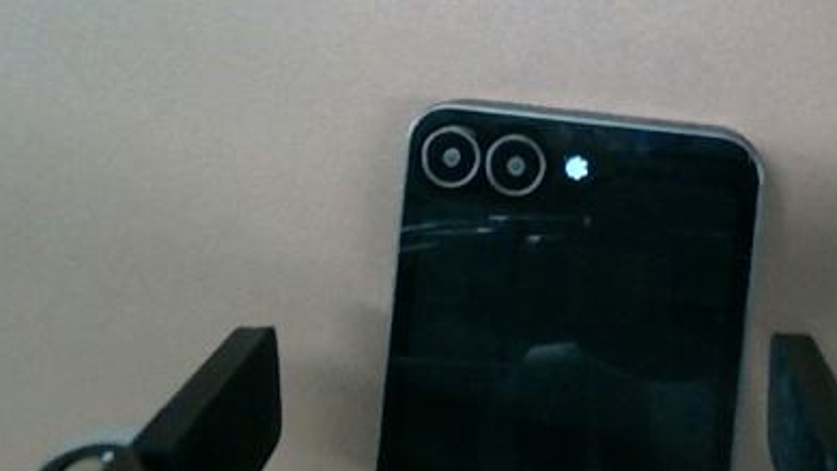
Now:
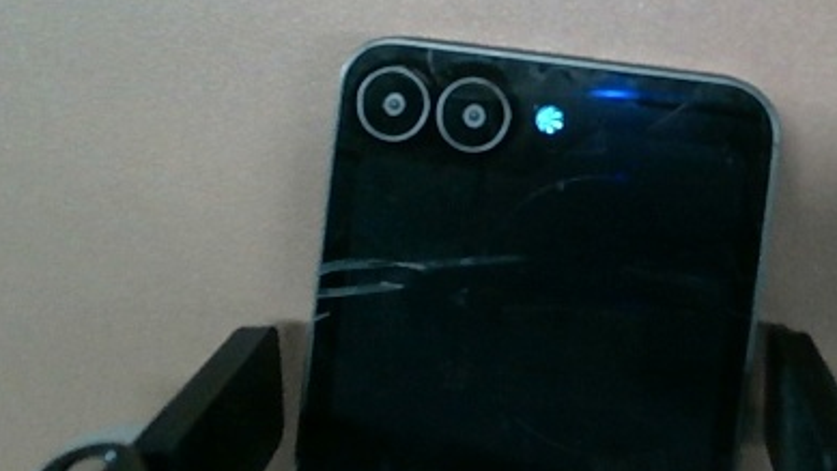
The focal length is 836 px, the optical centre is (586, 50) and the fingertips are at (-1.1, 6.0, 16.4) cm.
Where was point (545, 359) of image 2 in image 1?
[577, 362]
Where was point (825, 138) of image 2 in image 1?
[809, 175]
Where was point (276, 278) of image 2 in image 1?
[352, 298]
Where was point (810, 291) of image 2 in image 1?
[806, 293]
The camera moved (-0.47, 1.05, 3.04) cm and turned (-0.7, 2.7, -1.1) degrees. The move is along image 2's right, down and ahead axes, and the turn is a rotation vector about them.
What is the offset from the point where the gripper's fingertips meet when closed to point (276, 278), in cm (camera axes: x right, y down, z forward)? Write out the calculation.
In image 1: (352, 298)
Lens distortion: small
Without the rotation = (352, 298) rotated by (0.7, -2.7, 1.1) degrees = (305, 285)
Parallax in x = 305 − 276 = 29 px
Pixels from centre = 305 − 586 = -281 px
Depth = (focal length × move right − pixels from centre × move ahead) ÷ parallax = (836 × (-0.47) − (-281) × 3.04) ÷ 29 = (-392.92 − (-854.24)) ÷ 29 = 461.32 ÷ 29 = 15.9 cm
Right of the camera = (x − centre x) × depth ÷ focal length = (276 − 586) × 15.9 ÷ 836 = -5.9 cm
Down from the camera = (y − centre y) × depth ÷ focal length = (278 − 50) × 15.9 ÷ 836 = 4.3 cm
Offset = (right, down, depth) − fingertips = (-5.9, 4.3, 15.9) − (-1.1, 6.0, 16.4) = (-4.8, -1.7, -0.5) cm
If I closed now, would that point be between the fingertips? maybe
